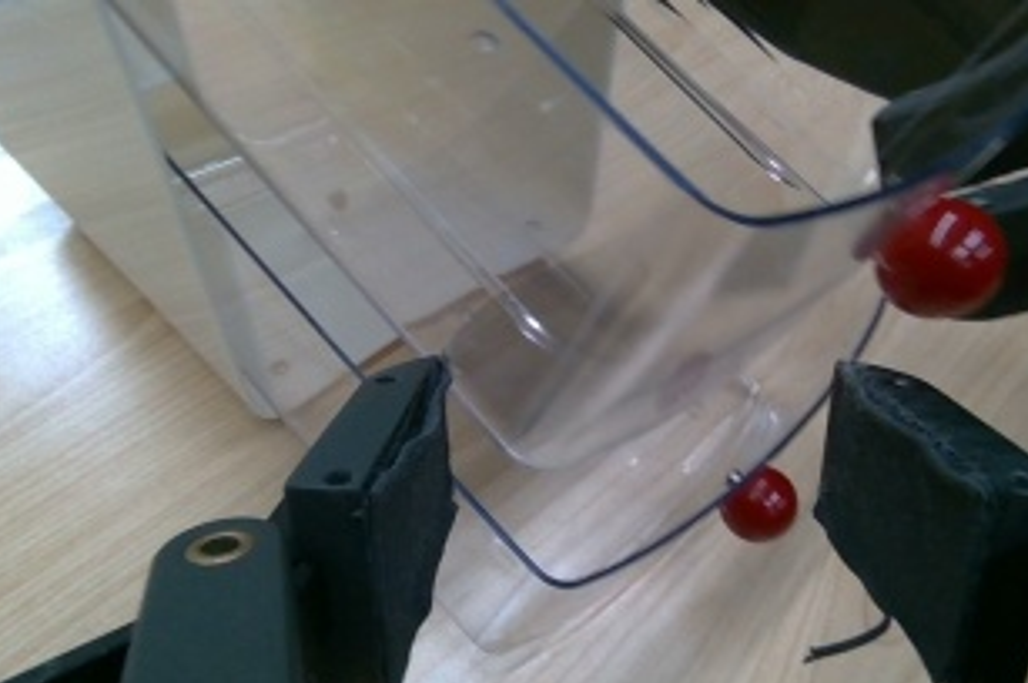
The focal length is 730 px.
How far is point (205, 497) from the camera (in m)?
0.183
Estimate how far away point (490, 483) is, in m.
0.196
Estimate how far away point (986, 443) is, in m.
0.077
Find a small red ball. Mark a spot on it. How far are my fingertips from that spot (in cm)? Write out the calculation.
Where the fingertips would meet: pixel (631, 415), depth: about 11.2 cm
Small red ball: pixel (761, 503), depth: about 15.4 cm
Ahead = object depth - fingertip depth = 15.4 - 11.2 = 4.2 cm
Right of the fingertips: about 3.2 cm
Down from the fingertips: about 2.0 cm
Distance = sqrt(ahead^2 + right^2 + down^2) = sqrt(4.2^2 + 3.2^2 + 2.0^2) = 5.6 cm
